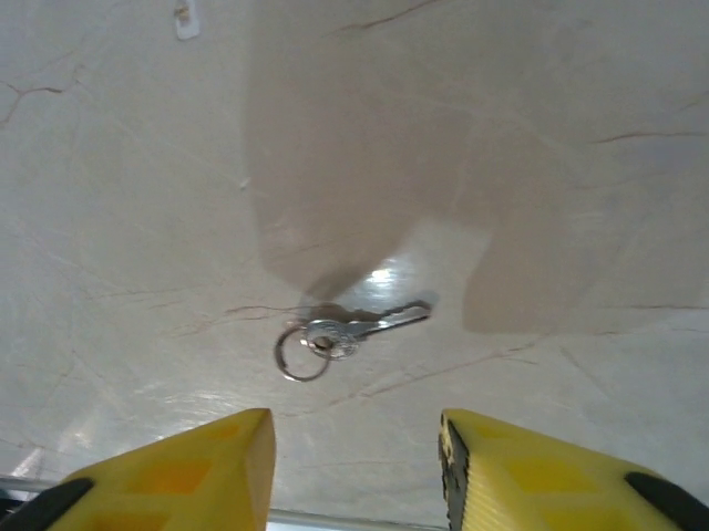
I want to know how far the key at [366, 325] is from the camera. Report lengths in inches.
~4.5in

If you measured from the camera, would the surface at [317, 354] or the surface at [478, 483] be closer?
the surface at [478, 483]

Compare the depth of the surface at [24, 329] and the surface at [186, 181]; which is closer to the camera?
the surface at [186, 181]

what depth is the surface at [708, 207] at
Report lengths in inches.
~3.3in

Estimate the camera's range to the surface at [82, 264]. Report lengths in inches.
~4.9in

Estimate how far from the lens the surface at [327, 48] is. Report lengths in inches.
~3.3in

